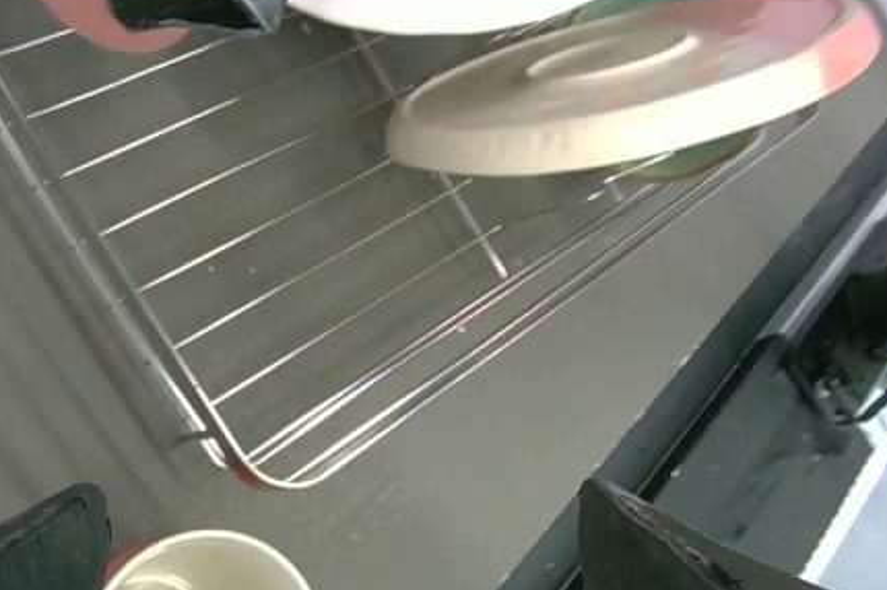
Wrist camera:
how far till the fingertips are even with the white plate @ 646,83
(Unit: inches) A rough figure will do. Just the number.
8
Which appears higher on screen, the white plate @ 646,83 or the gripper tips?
the white plate @ 646,83
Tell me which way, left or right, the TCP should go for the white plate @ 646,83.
right
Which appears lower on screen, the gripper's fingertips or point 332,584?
point 332,584
